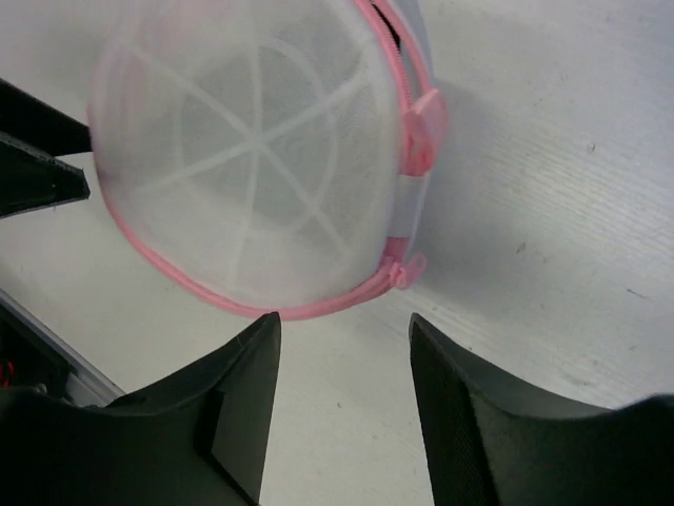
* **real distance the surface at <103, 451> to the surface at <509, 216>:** 23.4 cm
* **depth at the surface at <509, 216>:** 24.1 cm
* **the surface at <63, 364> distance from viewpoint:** 38.8 cm
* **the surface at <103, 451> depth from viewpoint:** 4.8 cm
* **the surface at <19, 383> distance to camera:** 40.9 cm
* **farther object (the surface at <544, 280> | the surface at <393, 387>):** the surface at <393, 387>
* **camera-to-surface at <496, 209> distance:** 24.3 cm
